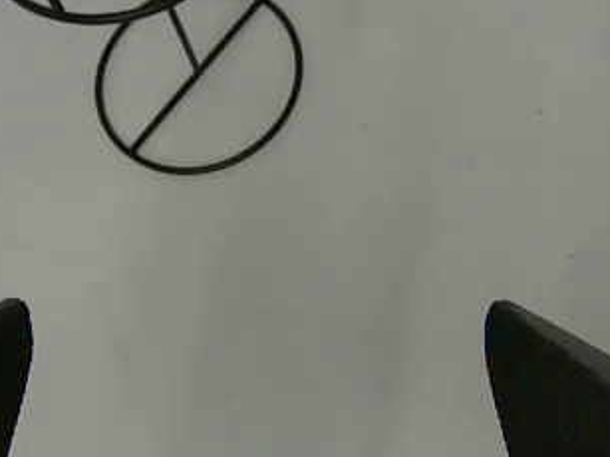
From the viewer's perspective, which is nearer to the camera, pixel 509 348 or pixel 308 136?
pixel 509 348

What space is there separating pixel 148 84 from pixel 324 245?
0.170 metres

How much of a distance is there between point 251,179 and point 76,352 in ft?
0.505

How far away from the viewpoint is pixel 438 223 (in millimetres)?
468

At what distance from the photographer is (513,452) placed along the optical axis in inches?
5.34

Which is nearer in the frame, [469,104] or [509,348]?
[509,348]

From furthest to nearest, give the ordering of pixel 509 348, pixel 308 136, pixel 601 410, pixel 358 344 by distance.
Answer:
pixel 308 136, pixel 358 344, pixel 509 348, pixel 601 410

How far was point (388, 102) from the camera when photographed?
0.497 m

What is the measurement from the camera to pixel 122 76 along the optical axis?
0.533 metres

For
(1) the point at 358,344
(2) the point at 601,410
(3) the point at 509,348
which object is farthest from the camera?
(1) the point at 358,344

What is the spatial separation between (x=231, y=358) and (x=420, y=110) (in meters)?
0.193

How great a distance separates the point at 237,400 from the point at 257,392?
0.013 metres

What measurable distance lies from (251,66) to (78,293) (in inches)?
7.37

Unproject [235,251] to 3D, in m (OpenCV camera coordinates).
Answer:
(-0.044, 0.014, 0.482)

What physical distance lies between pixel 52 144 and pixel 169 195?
0.097m

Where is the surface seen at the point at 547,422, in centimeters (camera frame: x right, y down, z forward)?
(3.7, 2.9, 12.0)

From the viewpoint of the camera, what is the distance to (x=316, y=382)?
0.451m

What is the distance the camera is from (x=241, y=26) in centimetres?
52.9

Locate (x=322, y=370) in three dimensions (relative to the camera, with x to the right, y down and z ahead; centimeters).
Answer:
(1.0, 8.2, 45.3)

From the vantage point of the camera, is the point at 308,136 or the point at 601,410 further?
the point at 308,136

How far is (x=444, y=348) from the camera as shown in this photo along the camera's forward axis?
1.464 feet

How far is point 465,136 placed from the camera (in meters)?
0.482

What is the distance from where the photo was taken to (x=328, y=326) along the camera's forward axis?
459 millimetres
